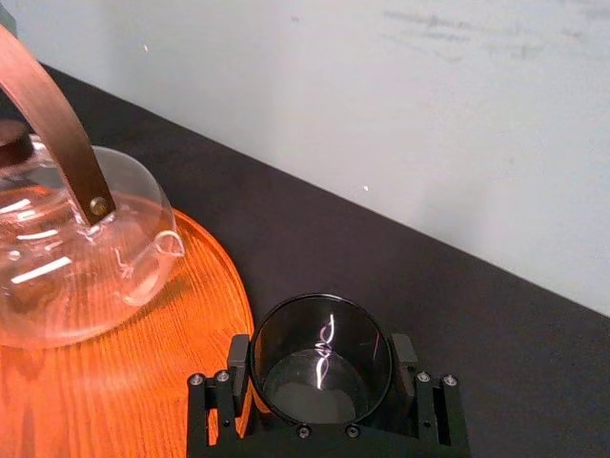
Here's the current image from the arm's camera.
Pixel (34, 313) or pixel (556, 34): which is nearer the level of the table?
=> Pixel (34, 313) is lower.
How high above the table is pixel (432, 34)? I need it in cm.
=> It's 15.4 cm up.
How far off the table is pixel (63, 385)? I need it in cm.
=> It's 0.0 cm up.
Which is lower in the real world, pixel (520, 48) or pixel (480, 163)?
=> It's pixel (480, 163).
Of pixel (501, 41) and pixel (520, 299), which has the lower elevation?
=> Pixel (520, 299) is lower.
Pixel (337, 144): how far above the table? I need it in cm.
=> It's 5.0 cm up.
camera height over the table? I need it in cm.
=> It's 22.8 cm up.
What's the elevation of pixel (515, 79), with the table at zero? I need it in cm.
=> It's 14.0 cm up.
